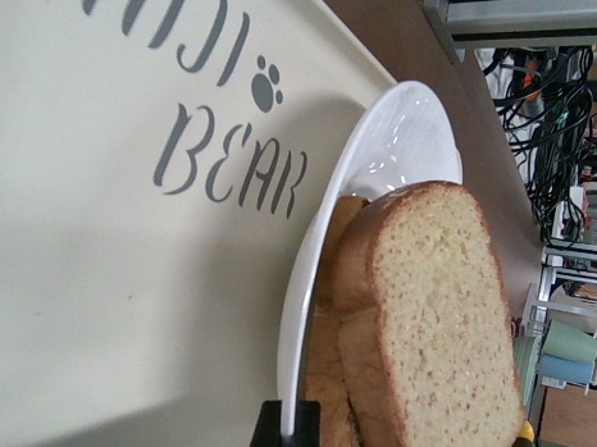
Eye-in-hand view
From the lens, point (528, 308) is about 1.123 m away.
Ranking point (579, 310) and point (306, 223) by depth, the farther comes out as point (579, 310).
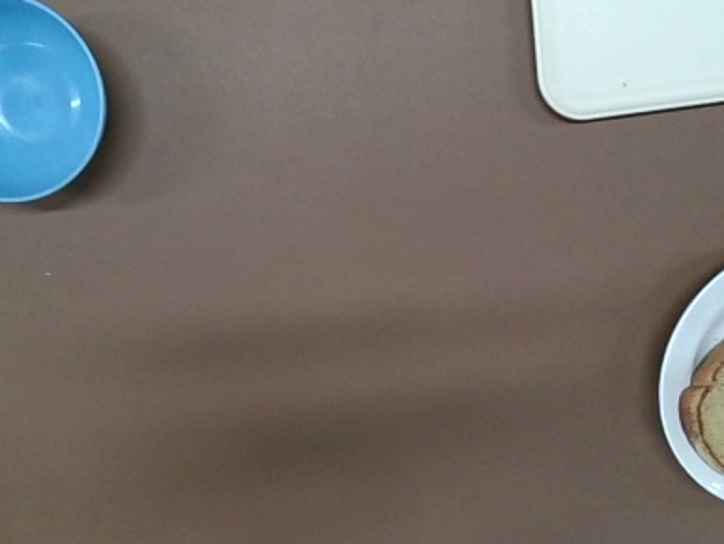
From the lens, point (180, 410) is about 0.567 m away.
